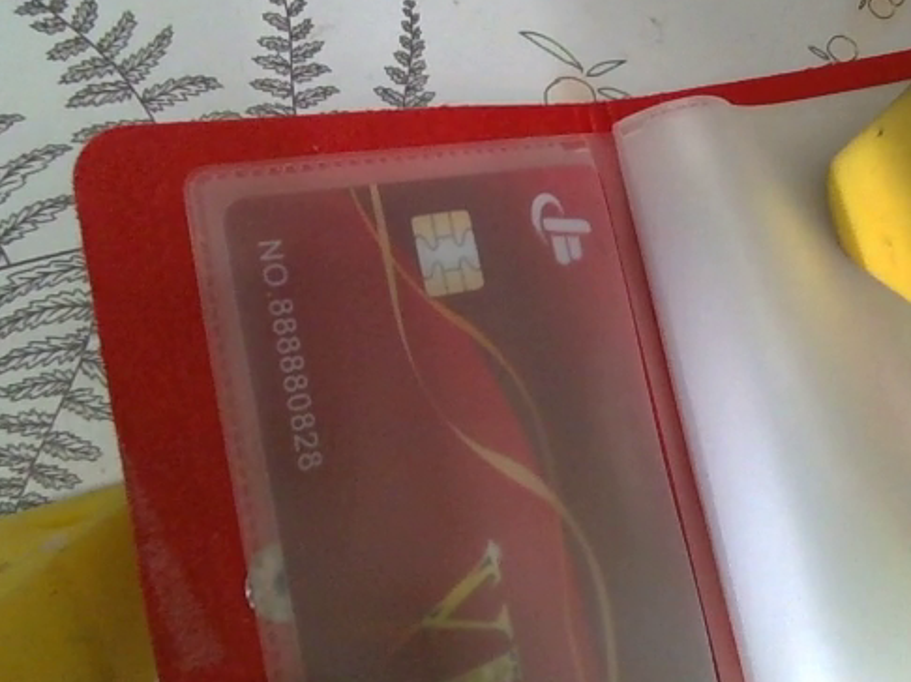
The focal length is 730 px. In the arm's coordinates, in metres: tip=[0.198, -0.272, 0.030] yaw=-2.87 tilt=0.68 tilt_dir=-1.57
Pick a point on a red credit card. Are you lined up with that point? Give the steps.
Red credit card: at (430, 336)
Going straight down, the gripper lands at: (537, 499)
Offset right in the image ≈ -0.016 m
Offset up in the image ≈ 0.022 m
Image right, in the arm's axes = (cos(yaw), sin(yaw)) = (cos(-2.87), sin(-2.87)) = (-0.963, -0.268)
Image up, in the arm's axes = (-sin(yaw), cos(yaw)) = (0.268, -0.963)
Move = offset right × image right + offset up × image up = -0.016 × (-0.963, -0.268) + 0.022 × (0.268, -0.963) = (0.021, -0.017) m
Target = tip + move = (0.198, -0.272) + (0.021, -0.017) = (0.219, -0.289) m
Length of the move = √(0.021² + (-0.017)²) = 0.027 m
Lined up (within 0.02 m)? 0.027 ≥ 0.02, so no
